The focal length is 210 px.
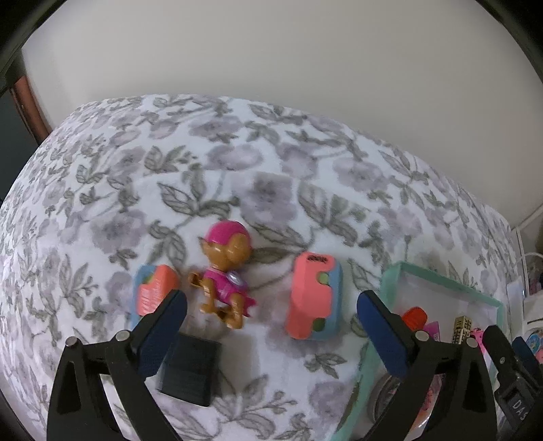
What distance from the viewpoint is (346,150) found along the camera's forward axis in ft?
0.83

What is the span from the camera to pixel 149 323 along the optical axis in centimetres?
7.3

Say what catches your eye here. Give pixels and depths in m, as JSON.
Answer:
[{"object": "coral toy car", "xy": [312, 300], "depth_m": 0.149}, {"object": "flowered bed", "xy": [271, 163], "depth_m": 0.233}]

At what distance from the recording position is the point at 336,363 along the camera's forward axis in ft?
0.47

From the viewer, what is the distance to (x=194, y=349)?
121 millimetres

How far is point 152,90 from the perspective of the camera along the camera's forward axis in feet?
1.09

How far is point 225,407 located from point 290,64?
1.391ft

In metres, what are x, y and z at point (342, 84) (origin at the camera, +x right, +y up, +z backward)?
(0.110, 0.227, -0.246)

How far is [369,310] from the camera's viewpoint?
94 millimetres

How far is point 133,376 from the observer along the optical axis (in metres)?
0.04

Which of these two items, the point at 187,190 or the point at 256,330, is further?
the point at 187,190

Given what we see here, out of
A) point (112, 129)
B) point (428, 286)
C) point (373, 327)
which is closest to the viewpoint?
point (373, 327)

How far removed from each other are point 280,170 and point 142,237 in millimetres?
165

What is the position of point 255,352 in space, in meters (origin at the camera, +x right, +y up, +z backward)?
(-0.012, -0.094, -0.145)

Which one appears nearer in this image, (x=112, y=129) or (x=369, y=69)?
(x=369, y=69)

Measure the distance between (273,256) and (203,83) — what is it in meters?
0.35

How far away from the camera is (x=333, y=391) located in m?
0.13

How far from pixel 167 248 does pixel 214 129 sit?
0.589 feet
